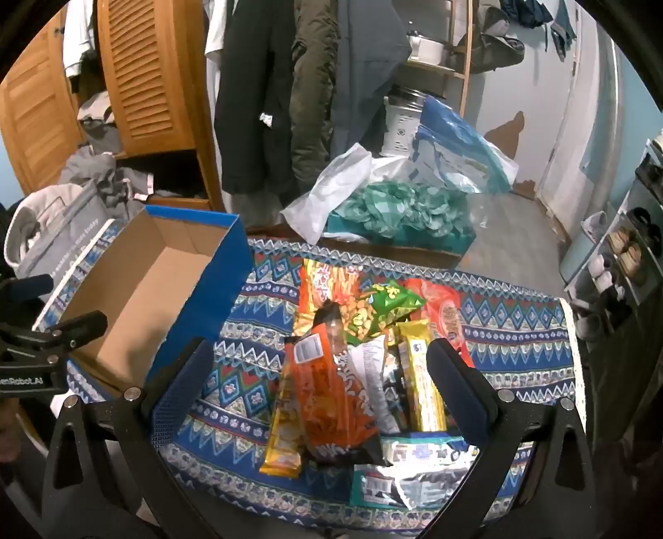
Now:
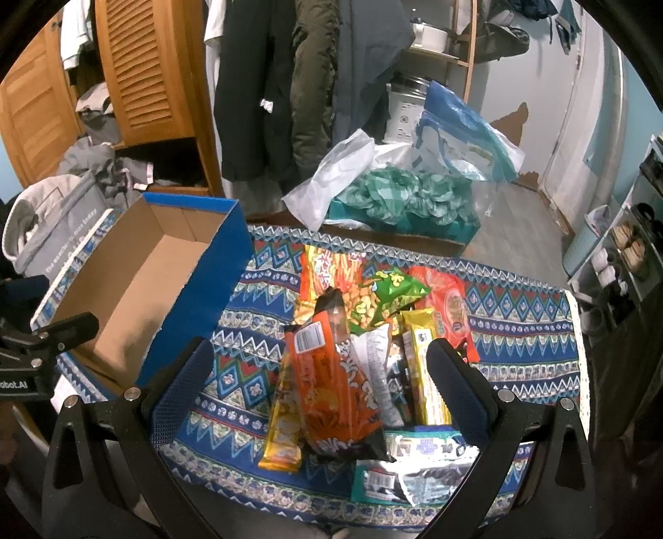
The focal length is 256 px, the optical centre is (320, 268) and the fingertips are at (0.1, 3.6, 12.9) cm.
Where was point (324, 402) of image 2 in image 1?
[323, 410]
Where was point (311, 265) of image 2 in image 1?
[310, 278]
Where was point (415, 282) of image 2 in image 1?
[411, 294]
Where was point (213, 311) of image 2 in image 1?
[215, 322]
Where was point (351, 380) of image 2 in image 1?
[348, 389]
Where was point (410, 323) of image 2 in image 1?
[405, 334]
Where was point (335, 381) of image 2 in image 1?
[333, 390]
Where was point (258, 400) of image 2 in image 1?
[259, 408]
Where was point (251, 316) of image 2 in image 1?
[252, 328]
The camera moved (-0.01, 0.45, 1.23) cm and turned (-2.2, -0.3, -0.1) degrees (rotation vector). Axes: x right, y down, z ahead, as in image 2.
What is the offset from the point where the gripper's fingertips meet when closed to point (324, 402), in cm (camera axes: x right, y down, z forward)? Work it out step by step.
Match in image 1: (323, 410)
Lens distortion: too large to triangulate
Estimated depth ≈ 19.9 cm
Right of the camera ≈ 0.3 cm
Down from the camera ≈ 11.6 cm
Offset = (right, down, depth) - fingertips = (0.3, 11.6, 19.9) - (0.1, 3.6, 12.9) = (0.2, 8.0, 7.0) cm
Is that point where the fingertips would close? no
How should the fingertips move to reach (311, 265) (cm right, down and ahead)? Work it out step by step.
Match in image 1: (310, 278)
Lens distortion: small
With the camera's turn undone = (310, 278) rotated by (2.2, 0.3, 0.1) degrees = (311, 268)
Disparity in y = 268 - 265 = 3 px, too small to triangulate
Estimated depth ≈ 34.6 cm
Right of the camera = (x - centre x) * depth / focal length = (311 - 320) * 34.6 / 256 = -1.2 cm
Down from the camera = (y - centre y) * depth / focal length = (265 - 268) * 34.6 / 256 = -0.4 cm
Offset = (right, down, depth) - fingertips = (-1.2, -0.4, 34.6) - (0.1, 3.6, 12.9) = (-1.3, -4.0, 21.7) cm
Is that point where the fingertips would close? no
